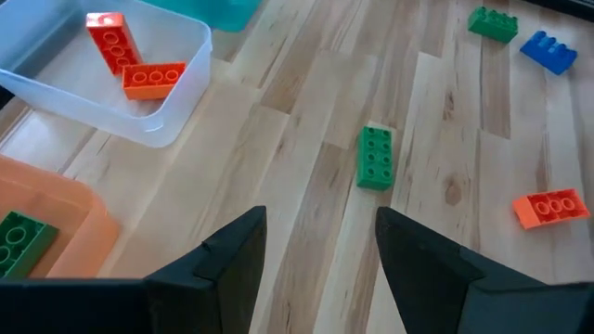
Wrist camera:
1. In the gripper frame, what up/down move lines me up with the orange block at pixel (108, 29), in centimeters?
Shift 8.5 centimeters up.
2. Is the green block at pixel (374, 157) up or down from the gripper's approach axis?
Shift down.
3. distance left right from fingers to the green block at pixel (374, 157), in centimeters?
My estimate is 6.5 centimeters to the right.
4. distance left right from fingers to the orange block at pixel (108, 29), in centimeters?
My estimate is 19.4 centimeters to the left.
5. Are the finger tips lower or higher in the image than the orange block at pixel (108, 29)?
The finger tips are lower in the image.
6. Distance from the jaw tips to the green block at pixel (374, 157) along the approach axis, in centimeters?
19.5 centimeters.
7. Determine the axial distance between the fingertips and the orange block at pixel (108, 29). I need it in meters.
Roughly 0.216 meters ahead of the tips.
